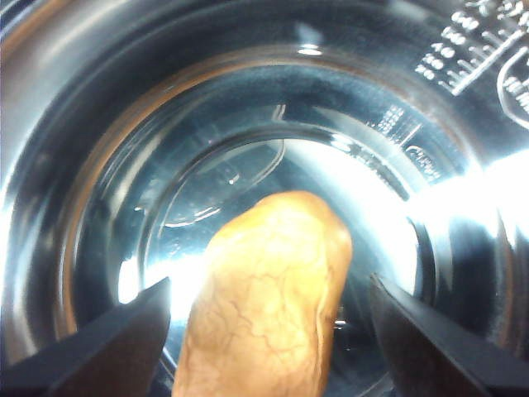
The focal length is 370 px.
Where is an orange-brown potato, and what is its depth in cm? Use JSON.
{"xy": [258, 341], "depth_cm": 10.5}
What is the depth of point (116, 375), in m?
0.086
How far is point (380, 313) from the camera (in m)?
0.114
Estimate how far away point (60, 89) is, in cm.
13.4
